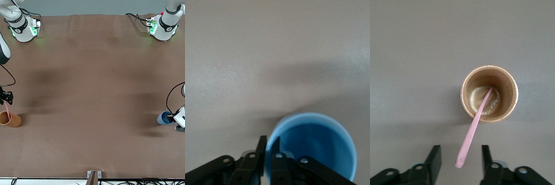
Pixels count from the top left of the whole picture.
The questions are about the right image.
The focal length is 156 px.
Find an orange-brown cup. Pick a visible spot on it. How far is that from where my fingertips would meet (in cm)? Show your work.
Where the fingertips would meet: at (460, 153), depth ~ 16.4 cm
Orange-brown cup: at (514, 100), depth ~ 20.2 cm
Ahead = object depth - fingertip depth = 20.2 - 16.4 = 3.8 cm
Right of the fingertips ~ 6.8 cm
Down from the fingertips ~ -5.5 cm
Total distance = sqrt(ahead**2 + right**2 + down**2) = sqrt(3.8**2 + 6.8**2 + (-5.5)**2) = 9.5 cm
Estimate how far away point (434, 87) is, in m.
0.34
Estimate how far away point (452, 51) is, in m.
0.34
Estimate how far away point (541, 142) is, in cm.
31.5
